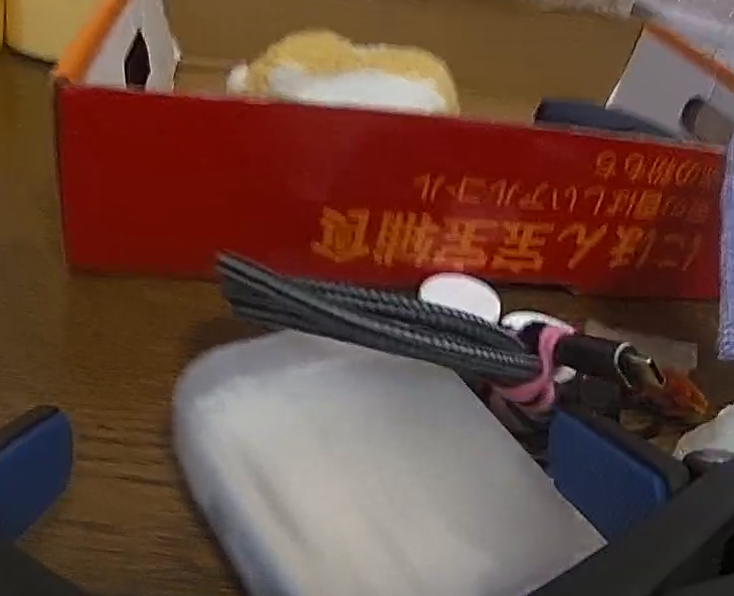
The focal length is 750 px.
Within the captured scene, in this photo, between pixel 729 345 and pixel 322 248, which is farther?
pixel 322 248

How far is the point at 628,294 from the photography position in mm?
290

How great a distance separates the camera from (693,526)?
82mm

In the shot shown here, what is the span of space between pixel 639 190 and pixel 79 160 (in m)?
0.19

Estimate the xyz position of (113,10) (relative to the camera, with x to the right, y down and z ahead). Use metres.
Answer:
(-0.104, -0.118, 0.281)

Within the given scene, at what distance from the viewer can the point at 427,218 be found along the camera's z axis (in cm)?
25.3

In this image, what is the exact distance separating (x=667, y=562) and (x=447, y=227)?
19.0 cm

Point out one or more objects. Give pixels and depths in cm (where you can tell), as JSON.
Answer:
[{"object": "red box", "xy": [386, 180], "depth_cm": 24.1}, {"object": "frosted white case", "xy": [376, 471]}, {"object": "bundled dark cable", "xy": [397, 321]}, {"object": "yellow-white plush", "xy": [358, 67], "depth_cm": 30.6}]

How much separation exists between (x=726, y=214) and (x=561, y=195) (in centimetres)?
5.9

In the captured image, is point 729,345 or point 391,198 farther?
point 391,198

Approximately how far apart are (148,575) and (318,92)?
0.615 ft

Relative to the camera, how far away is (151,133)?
0.22 meters

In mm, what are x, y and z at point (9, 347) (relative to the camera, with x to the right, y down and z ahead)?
(-109, 17, 213)

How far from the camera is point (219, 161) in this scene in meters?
0.23

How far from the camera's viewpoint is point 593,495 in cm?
12.4

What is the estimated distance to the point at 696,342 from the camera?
27.5 centimetres

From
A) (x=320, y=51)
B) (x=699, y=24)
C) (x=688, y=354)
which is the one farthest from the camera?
(x=699, y=24)

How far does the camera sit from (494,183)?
0.25 m
